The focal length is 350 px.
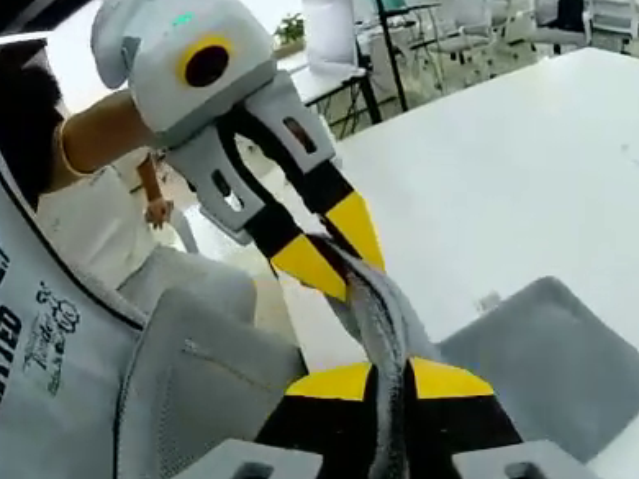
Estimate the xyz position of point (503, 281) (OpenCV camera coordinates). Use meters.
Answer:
(0.204, 0.051, 0.348)

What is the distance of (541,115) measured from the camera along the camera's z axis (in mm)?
571

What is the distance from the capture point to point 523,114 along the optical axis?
600 millimetres

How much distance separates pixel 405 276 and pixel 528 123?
0.43m

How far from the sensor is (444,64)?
10.101ft

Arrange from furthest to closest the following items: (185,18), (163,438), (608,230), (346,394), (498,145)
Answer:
1. (498,145)
2. (608,230)
3. (163,438)
4. (185,18)
5. (346,394)

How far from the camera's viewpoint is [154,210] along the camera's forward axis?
1.09 m

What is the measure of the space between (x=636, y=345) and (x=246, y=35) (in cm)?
39.8

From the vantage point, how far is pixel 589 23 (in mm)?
1556

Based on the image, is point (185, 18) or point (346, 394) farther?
point (185, 18)

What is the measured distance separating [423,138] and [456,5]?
128.95 inches

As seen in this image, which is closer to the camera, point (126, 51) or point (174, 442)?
point (126, 51)

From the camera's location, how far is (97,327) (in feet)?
0.77

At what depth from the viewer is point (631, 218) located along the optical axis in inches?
12.26

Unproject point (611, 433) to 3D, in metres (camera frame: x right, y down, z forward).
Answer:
(0.229, 0.175, 0.176)

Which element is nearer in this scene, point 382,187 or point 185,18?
point 185,18

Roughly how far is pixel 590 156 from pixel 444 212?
0.912 ft

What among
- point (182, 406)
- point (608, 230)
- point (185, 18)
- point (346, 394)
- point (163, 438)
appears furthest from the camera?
point (608, 230)

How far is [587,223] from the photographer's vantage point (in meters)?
0.34

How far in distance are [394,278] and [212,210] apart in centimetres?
29.2

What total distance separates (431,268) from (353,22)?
625 millimetres

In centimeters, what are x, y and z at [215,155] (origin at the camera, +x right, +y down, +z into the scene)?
(-5.9, -4.5, 18.2)

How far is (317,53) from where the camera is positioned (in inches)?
37.47
